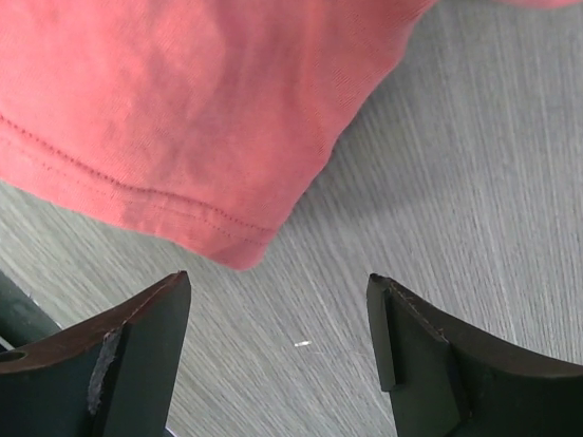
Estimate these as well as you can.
Determine whether the spot at pixel x=474, y=98 is positioned farther from the camera than the spot at pixel x=521, y=228. Reply YES or NO. NO
Given the spot at pixel x=6, y=17 and the spot at pixel x=364, y=314, return the one farther from the camera. the spot at pixel x=364, y=314
Find out if the spot at pixel x=561, y=338 is farther than 300 millimetres from the camera
Reply YES or NO. NO
Which of the spot at pixel x=319, y=41 or the spot at pixel x=485, y=110 is the shorter distance from the camera? the spot at pixel x=319, y=41
Distance between the spot at pixel x=364, y=314 and the spot at pixel x=561, y=338 please 121 millimetres
Find the distance between the spot at pixel x=319, y=41 and the spot at pixel x=474, y=98. 70 millimetres
